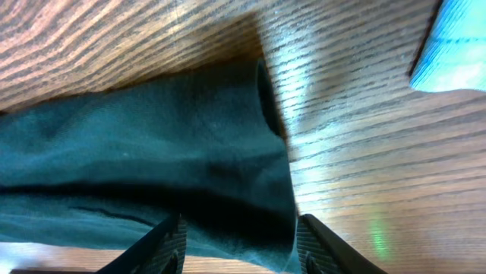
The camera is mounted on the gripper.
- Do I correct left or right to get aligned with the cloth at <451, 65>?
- Right.
